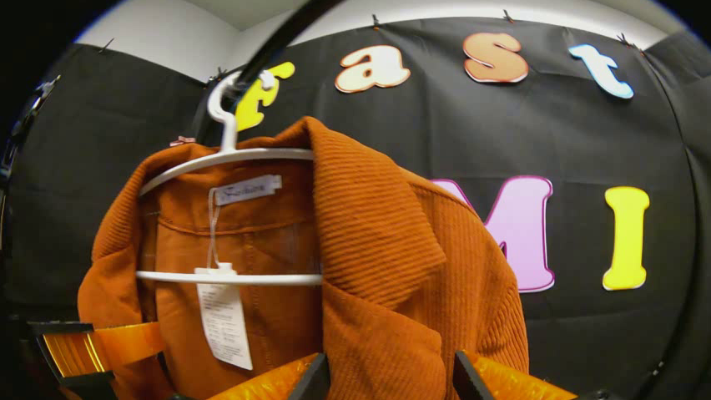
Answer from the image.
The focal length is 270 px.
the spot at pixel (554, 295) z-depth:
44 cm
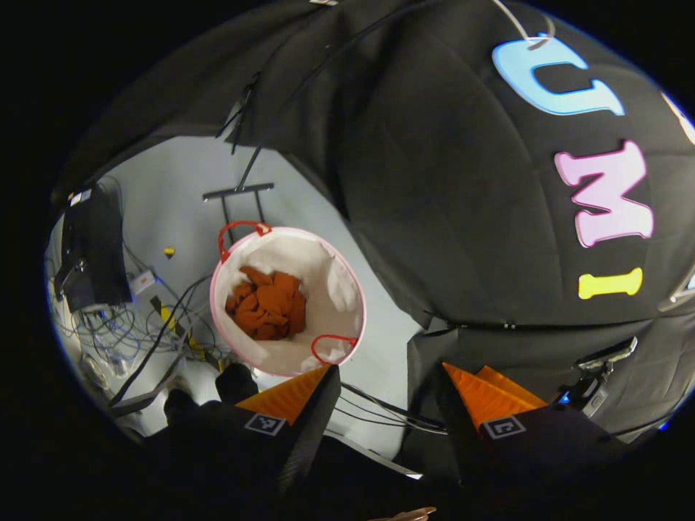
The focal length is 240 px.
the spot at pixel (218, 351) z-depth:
71 cm
